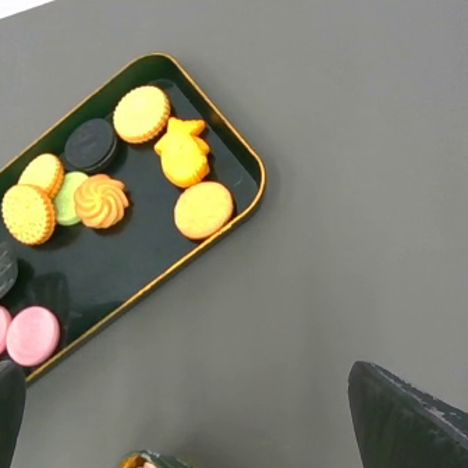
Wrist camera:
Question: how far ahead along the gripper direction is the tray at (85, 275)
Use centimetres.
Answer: 20.3

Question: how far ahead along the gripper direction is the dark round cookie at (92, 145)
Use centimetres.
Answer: 30.1

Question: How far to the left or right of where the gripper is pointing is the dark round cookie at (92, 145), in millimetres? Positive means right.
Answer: -82

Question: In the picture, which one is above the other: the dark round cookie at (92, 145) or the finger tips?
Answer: the dark round cookie at (92, 145)

